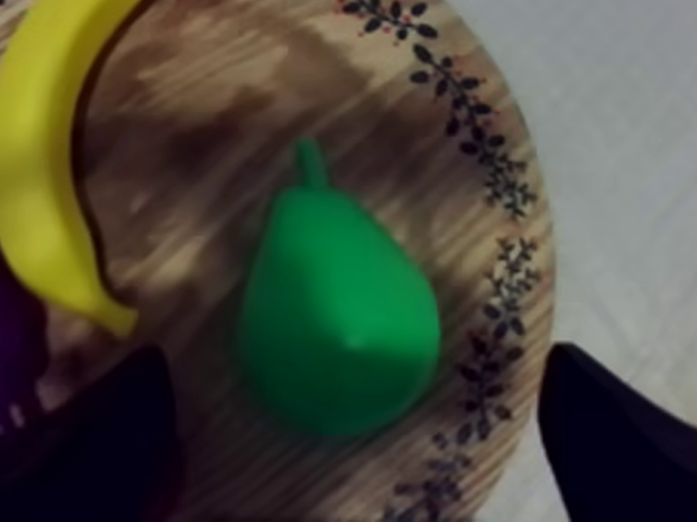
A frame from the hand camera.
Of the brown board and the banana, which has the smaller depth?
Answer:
Of the brown board and the banana, the one in front from the camera's view is the banana.
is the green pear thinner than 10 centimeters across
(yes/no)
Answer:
yes
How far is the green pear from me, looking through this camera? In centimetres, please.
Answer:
From the look of it, the green pear is 16.2 centimeters from the camera.
